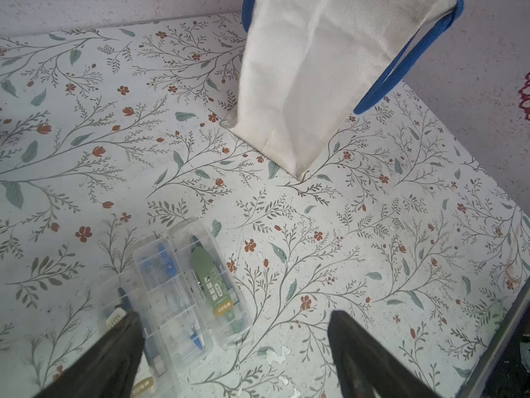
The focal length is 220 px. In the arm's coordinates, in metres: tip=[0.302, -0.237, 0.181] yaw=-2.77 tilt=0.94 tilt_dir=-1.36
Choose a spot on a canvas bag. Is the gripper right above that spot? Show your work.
Canvas bag: at (325, 50)
Going straight down, the gripper lands at: (211, 315)
Offset right in the picture ≈ 0.086 m
Offset up in the picture ≈ 0.218 m
Picture right, in the arm's axes = (cos(yaw), sin(yaw)) = (cos(-2.77), sin(-2.77)) = (-0.932, -0.363)
Picture up, in the arm's axes = (-sin(yaw), cos(yaw)) = (0.363, -0.932)
Move = offset right * picture right + offset up * picture up = 0.086 * (-0.932, -0.363) + 0.218 * (0.363, -0.932) = (-0.001, -0.234) m
Goal = tip + move = (0.302, -0.237) + (-0.001, -0.234) = (0.301, -0.471) m
Length of the move = sqrt((-0.001)^2 + (-0.234)^2) = 0.234 m
Lined up (within 0.02 m)? 0.234 >= 0.02, so no
